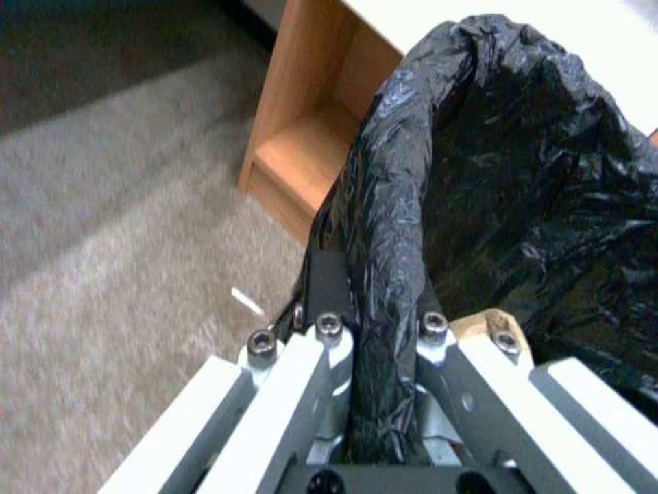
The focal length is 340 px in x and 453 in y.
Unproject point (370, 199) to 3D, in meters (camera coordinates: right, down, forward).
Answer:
(0.014, -0.011, 0.108)

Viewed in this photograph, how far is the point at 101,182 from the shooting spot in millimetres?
465

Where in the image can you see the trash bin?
[493,172]

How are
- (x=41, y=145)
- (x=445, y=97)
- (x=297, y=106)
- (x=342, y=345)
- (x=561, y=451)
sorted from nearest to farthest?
(x=561, y=451) < (x=342, y=345) < (x=445, y=97) < (x=41, y=145) < (x=297, y=106)

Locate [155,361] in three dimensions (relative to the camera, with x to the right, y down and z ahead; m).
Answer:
(-0.199, 0.098, 0.385)

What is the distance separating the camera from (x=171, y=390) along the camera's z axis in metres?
0.379

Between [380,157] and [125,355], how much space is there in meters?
0.376

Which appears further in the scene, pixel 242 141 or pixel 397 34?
pixel 242 141

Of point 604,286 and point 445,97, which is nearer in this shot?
point 445,97

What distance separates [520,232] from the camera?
0.201m

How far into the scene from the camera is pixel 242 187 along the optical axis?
21.87 inches

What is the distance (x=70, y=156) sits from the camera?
46.7 cm

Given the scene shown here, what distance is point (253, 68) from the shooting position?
0.777 meters

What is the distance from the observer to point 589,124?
16.7 cm

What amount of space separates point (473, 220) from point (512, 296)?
48 millimetres

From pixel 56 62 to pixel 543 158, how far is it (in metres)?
0.695

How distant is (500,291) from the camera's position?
0.213 meters

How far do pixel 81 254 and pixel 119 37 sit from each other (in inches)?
15.75
